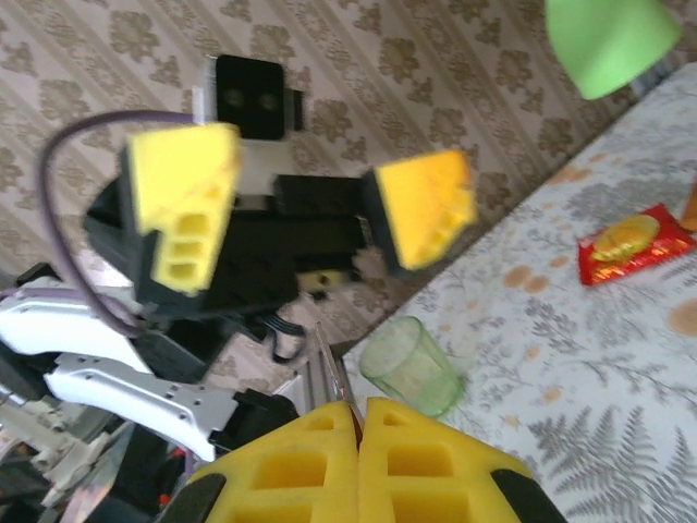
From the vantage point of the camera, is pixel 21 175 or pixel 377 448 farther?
pixel 21 175

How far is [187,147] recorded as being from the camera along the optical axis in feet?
0.419

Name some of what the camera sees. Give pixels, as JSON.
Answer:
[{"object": "thin silvery metal strip", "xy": [332, 376]}]

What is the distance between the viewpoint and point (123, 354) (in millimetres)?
333

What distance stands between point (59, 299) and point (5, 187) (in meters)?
0.397

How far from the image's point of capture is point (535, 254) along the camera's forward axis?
0.552 m

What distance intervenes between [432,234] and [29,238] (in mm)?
703

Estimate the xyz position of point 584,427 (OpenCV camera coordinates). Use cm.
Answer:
(18.6, 13.3, 33.7)

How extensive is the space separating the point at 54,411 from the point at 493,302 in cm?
118.5

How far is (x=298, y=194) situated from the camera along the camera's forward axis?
22.1 cm

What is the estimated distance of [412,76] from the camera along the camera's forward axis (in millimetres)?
675

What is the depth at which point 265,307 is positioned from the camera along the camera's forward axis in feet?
0.636

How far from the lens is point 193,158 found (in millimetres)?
127

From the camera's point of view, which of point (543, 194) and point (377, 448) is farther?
point (543, 194)

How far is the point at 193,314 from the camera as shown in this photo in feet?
0.560

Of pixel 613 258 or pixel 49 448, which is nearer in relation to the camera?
pixel 613 258

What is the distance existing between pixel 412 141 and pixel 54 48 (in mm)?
540

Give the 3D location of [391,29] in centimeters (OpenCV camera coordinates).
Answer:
(6.1, -35.6, 65.1)
